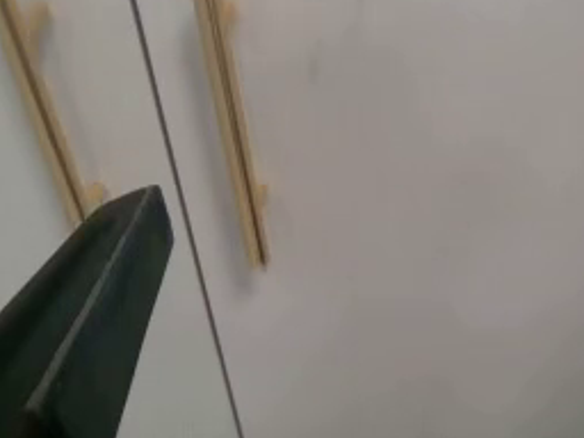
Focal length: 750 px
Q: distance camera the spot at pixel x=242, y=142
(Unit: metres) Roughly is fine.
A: The camera is 0.34 m from the spot at pixel x=242, y=142.
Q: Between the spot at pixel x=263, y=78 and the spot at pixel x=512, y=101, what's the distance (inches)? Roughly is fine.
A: Around 4 in.
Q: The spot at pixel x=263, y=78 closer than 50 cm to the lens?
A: yes
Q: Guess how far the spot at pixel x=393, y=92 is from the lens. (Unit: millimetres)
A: It's roughly 337 mm from the lens.
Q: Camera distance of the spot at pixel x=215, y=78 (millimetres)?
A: Roughly 320 mm.
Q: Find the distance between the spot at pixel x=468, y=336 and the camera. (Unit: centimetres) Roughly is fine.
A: Roughly 44 cm.
